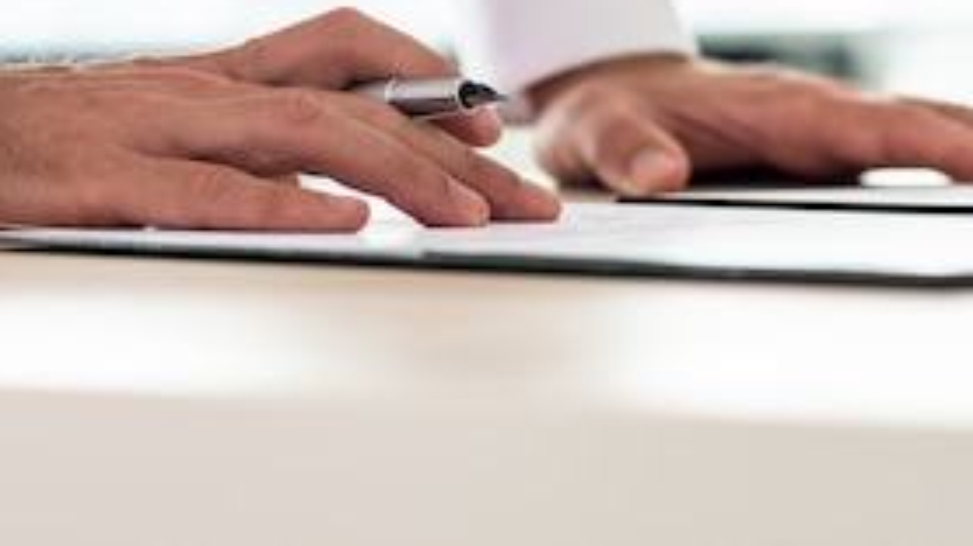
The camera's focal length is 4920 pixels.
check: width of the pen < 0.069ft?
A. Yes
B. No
A. Yes
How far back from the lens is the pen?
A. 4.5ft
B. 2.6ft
A. 4.5ft
